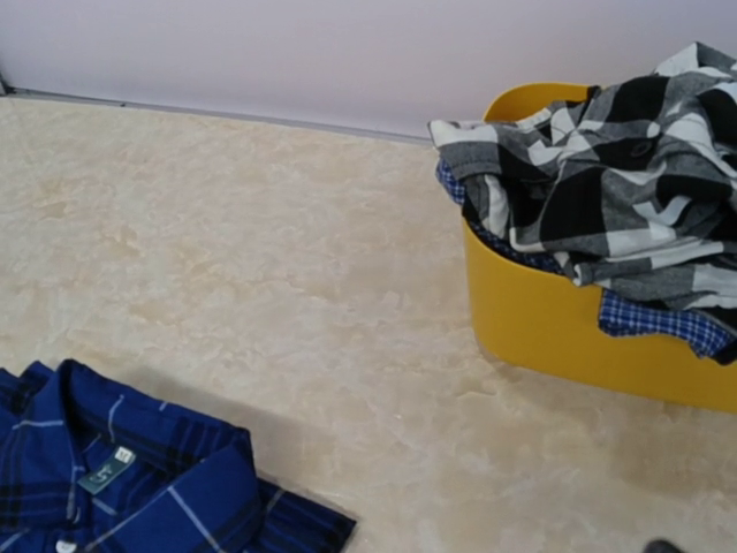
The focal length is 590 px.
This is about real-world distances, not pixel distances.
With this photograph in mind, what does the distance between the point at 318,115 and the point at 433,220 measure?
218 millimetres

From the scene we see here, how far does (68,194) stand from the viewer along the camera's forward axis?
23.09 inches

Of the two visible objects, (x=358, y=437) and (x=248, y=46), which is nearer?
(x=358, y=437)

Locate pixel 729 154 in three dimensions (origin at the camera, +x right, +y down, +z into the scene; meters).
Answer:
(0.175, -0.058, 0.251)

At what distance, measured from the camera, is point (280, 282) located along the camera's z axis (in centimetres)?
47.4

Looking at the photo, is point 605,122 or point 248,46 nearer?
point 605,122

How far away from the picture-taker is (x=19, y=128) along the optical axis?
704 mm

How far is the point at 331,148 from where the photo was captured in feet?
1.956

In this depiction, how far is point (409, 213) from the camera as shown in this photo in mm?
518

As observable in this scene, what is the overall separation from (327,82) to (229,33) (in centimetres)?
12.2

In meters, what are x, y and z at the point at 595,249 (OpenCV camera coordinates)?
(0.116, -0.014, 0.281)

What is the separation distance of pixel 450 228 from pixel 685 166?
0.263 m

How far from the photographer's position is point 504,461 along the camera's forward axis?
355 mm

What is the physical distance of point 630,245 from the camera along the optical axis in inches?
10.74

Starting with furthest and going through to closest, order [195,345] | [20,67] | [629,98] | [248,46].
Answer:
[20,67] > [248,46] > [195,345] > [629,98]

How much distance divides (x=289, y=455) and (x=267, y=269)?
0.562ft

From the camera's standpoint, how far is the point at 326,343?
0.429 meters

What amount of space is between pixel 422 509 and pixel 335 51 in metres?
0.445

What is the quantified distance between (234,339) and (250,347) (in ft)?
0.053

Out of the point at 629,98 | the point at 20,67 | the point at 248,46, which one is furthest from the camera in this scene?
the point at 20,67

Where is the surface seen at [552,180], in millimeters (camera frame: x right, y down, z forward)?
(112, -57, 336)

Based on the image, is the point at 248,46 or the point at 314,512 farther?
the point at 248,46

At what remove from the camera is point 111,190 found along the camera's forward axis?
58.3 cm
